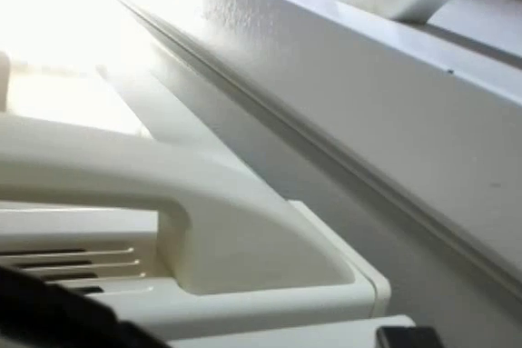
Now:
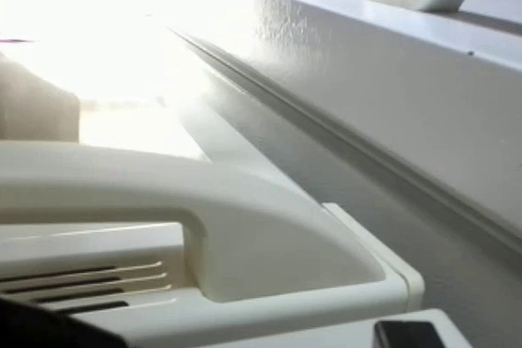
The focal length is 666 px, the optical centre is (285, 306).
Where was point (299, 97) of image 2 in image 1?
[258, 88]
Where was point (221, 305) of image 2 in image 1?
[198, 298]
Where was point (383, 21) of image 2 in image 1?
[359, 26]
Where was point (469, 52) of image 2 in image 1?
[448, 70]
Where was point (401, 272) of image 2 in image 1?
[369, 276]
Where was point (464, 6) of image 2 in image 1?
[432, 20]
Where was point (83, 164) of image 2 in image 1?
[70, 144]
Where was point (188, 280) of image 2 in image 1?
[162, 269]
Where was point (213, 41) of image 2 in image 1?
[166, 17]
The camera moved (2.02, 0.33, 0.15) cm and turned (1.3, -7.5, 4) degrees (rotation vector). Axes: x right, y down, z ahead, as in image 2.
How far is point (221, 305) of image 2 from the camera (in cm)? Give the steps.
Match in image 1: (198, 298)
Lens distortion: small
Corrected for the turn = (198, 298) rotated by (-1.3, 7.5, -4) degrees = (286, 316)
Shift in x = 286 - 221 = 65 px
Pixels from centre = 286 - 285 = 1 px
Depth = (focal length × move right - pixels from centre × move ahead) / shift = (666 × 2.02 - 1 × 0.15) / 65 = (1345.32 - 0.15) / 65 = 1345.17 / 65 = 20.7 cm
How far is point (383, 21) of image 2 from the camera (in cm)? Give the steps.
Match in image 1: (359, 26)
Lens distortion: small
Corrected for the turn = (359, 26) rotated by (-1.3, 7.5, -4) degrees = (428, 30)
Shift in x = 428 - 383 = 45 px
Pixels from centre = 428 - 285 = 143 px
Depth = (focal length × move right - pixels from centre × move ahead) / shift = (666 × 2.02 - 143 × 0.15) / 45 = (1345.32 - 21.45) / 45 = 1323.87 / 45 = 29.4 cm
